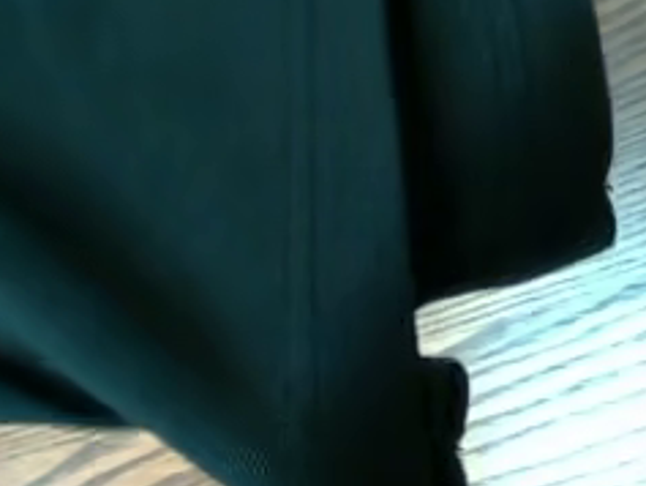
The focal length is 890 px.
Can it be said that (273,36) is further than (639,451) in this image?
No

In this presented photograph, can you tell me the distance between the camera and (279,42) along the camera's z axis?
0.766 ft

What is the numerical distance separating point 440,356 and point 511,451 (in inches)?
1.54

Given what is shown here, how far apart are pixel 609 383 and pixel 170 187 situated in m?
0.140

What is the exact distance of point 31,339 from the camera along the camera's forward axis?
0.303 m

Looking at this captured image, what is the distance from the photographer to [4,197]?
0.941 ft

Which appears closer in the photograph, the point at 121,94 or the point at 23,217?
the point at 121,94

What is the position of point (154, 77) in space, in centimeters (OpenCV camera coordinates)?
(-4.6, -4.6, 25.3)

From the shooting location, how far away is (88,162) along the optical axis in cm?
27.2

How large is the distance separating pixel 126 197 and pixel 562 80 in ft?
0.438

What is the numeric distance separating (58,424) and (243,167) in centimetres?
12.8

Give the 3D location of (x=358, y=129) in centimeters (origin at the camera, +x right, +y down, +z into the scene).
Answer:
(1.0, -3.0, 23.5)

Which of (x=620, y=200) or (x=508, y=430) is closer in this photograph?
(x=620, y=200)

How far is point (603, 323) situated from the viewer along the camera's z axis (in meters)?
0.241

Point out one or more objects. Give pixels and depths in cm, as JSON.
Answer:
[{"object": "black T-shirt", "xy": [64, 105], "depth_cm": 26.7}]

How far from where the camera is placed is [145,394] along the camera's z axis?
0.968ft

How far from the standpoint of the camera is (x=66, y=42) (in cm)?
25.8

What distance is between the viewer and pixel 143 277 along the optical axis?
11.04 inches
